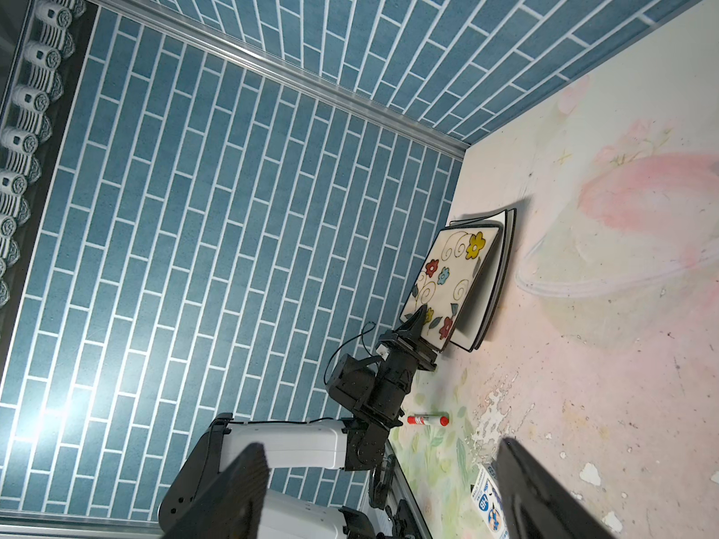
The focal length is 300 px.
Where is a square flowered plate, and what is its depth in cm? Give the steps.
Location: (460, 248)
Edges: (422, 329), (471, 226)
Apparent size = sqrt((471 - 422)^2 + (329 - 226)^2) = 114 px
True size: about 19.3 cm
Depth = focal length * true size / apparent size = 300 * 19.3 / 114 = 50.8 cm
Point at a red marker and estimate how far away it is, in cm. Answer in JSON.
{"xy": [415, 420], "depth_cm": 63.3}
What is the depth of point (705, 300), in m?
0.24
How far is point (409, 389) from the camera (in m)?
0.51
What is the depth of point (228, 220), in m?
0.69
